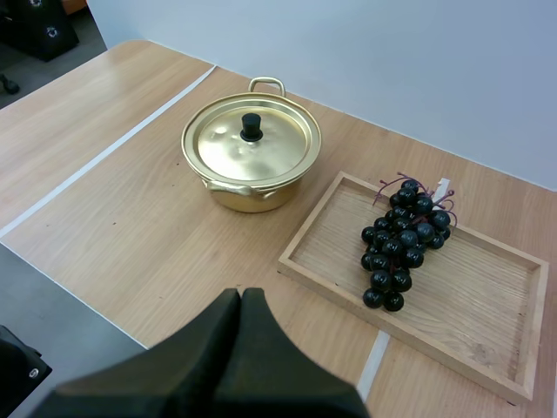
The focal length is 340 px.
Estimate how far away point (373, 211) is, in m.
0.431
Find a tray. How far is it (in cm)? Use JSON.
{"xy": [487, 349], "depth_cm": 33.2}
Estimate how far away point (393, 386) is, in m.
0.318
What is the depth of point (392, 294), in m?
0.337
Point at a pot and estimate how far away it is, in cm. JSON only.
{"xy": [251, 157], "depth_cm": 39.1}
